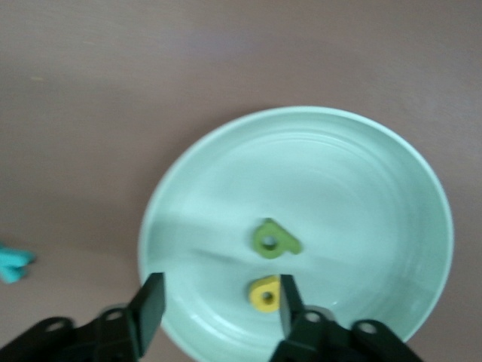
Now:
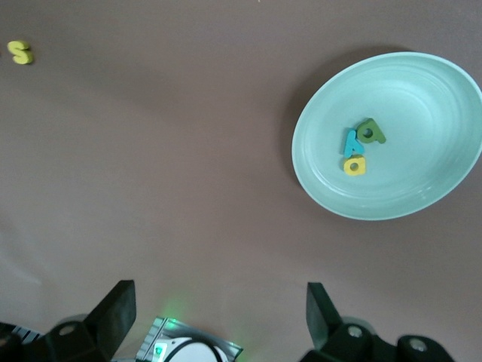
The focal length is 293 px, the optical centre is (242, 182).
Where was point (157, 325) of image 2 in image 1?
out of view
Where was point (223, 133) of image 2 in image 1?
[47, 284]
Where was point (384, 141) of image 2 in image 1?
[300, 249]
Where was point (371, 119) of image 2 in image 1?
[269, 220]
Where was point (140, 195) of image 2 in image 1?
out of view
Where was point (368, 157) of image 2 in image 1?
hidden
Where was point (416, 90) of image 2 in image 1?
[319, 164]
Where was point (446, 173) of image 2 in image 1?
[413, 281]
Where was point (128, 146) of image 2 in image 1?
out of view
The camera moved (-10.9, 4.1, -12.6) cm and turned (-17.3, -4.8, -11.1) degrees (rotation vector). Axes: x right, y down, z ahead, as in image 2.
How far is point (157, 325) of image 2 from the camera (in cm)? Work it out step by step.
Same point in image 1: out of view, so can't triangulate
Depth ≈ 60.7 cm
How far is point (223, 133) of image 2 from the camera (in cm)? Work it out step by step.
Same point in image 1: (47, 284)
Lens distortion: small
With the camera's turn undone = (47, 284) rotated by (17.3, 4.8, 11.1) degrees = (81, 156)
Disparity in x = 81 − 223 = -142 px
Pixels from centre = 81 − 242 = -161 px
Depth = (focal length × move right − pixels from centre × move ahead) / disparity = (293 × (-10.9) − (-161) × (-12.6)) / (-142) = (-3193.7 − 2028.6) / (-142) = -5222.3 / (-142) = 36.8 cm
